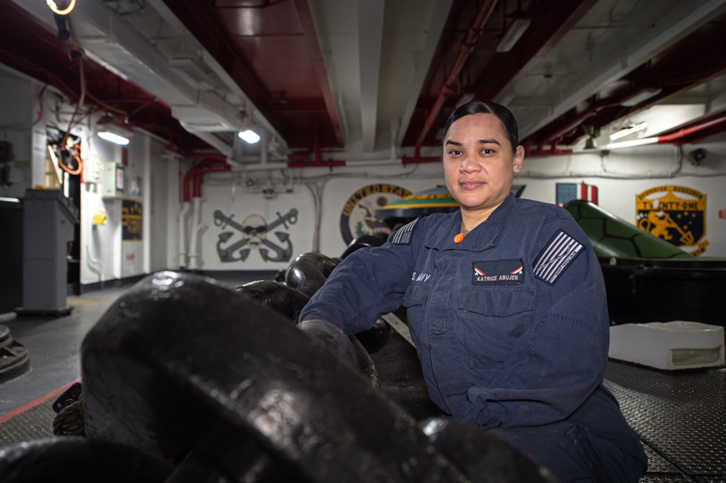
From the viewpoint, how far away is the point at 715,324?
3134 millimetres

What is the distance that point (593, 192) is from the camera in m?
9.38

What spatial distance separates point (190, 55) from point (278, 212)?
544 cm

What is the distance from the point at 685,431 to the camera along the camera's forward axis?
68.9 inches

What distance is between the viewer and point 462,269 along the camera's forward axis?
1.11 m

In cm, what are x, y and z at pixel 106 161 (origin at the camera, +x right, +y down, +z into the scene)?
(-423, -132, 734)

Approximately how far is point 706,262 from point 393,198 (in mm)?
6965

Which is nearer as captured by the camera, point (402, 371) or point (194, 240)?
point (402, 371)

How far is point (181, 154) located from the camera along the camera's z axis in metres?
9.38

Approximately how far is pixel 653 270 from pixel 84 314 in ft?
17.8

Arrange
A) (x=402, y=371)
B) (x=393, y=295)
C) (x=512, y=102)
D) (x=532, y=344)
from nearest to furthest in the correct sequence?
(x=532, y=344) → (x=393, y=295) → (x=402, y=371) → (x=512, y=102)

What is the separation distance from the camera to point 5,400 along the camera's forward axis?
241cm

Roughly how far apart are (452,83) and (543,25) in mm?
1338

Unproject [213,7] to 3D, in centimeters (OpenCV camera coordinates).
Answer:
(-140, -218, 416)

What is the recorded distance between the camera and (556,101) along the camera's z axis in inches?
275

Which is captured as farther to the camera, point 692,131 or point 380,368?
point 692,131

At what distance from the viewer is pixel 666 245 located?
12.4ft

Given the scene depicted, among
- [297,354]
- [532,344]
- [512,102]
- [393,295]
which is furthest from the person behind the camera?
[512,102]

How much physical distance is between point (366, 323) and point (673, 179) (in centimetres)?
1034

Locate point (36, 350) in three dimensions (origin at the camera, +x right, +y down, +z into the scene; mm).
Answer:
(-2534, 842, 3442)

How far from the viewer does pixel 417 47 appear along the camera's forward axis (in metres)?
5.38

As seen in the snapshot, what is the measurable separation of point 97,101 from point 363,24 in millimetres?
4304

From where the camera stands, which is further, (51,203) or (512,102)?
(512,102)
